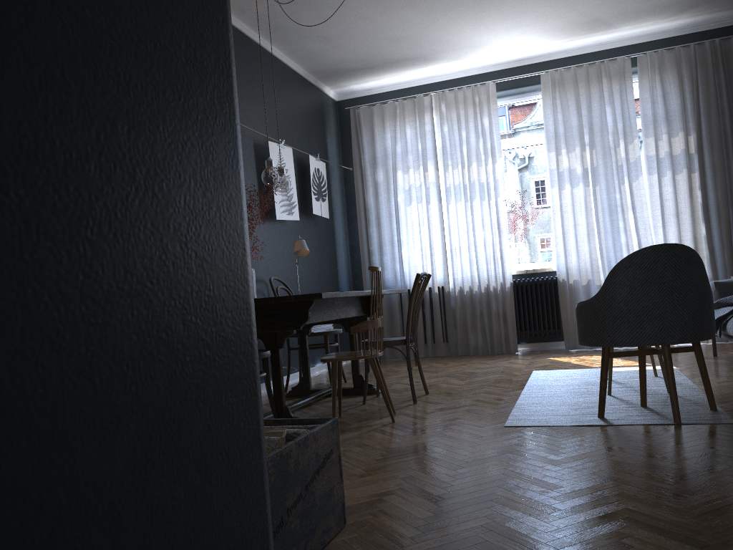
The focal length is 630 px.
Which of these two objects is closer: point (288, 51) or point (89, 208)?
point (89, 208)

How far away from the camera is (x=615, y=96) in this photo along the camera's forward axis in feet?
20.2

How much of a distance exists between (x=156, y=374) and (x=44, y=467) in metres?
0.24

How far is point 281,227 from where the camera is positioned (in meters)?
5.60

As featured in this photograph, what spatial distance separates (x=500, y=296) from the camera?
6.44 meters

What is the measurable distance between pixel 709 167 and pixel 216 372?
595cm

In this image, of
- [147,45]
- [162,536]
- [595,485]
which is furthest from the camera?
[595,485]

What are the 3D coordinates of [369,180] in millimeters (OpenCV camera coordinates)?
(27, -1144, 6966)

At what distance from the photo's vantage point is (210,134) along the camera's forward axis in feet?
4.04

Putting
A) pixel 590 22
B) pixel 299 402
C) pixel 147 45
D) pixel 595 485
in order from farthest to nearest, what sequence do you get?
pixel 590 22 > pixel 299 402 > pixel 595 485 > pixel 147 45

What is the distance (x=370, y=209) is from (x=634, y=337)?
4.37m

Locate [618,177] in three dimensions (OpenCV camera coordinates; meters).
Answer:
(2.41, -1.03, 6.09)

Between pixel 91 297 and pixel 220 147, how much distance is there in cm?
48

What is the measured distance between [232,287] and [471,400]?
2.87m

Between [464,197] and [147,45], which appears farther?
[464,197]

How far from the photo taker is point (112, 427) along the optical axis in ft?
2.98

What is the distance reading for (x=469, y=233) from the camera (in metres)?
6.53

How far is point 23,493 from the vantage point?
76cm

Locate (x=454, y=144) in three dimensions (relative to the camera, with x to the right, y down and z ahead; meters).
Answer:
(0.91, -1.46, 6.59)

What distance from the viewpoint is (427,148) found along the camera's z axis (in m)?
6.75

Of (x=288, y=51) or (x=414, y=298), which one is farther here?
(x=288, y=51)

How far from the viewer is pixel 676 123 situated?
5921mm

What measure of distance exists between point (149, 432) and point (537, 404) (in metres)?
2.91
